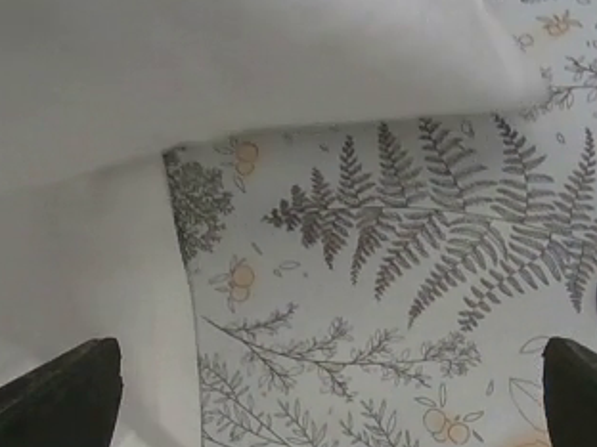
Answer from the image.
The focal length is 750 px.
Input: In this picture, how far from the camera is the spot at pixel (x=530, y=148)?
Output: Its depth is about 31.7 centimetres.
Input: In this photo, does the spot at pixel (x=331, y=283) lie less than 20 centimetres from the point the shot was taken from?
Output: No
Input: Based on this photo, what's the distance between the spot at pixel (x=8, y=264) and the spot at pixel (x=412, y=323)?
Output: 18.8 centimetres or so.
